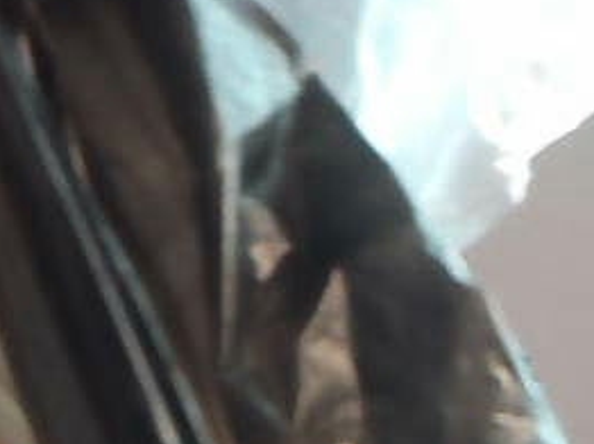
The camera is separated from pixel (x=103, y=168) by 10.7cm.
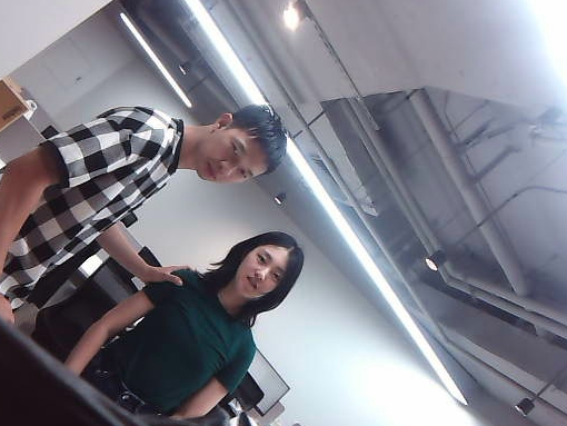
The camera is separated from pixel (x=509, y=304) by 436.7cm.
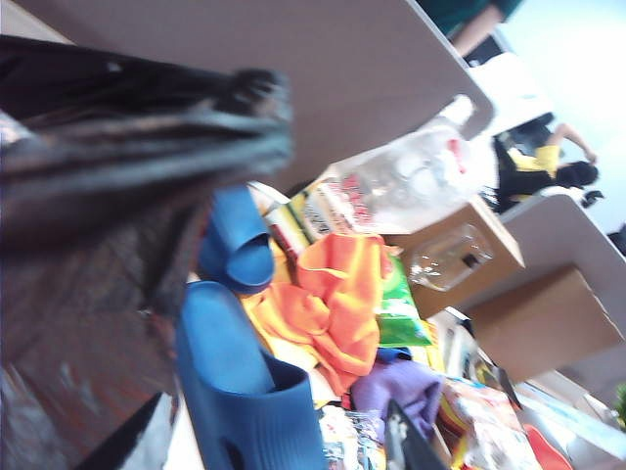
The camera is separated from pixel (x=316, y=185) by 60.7cm.
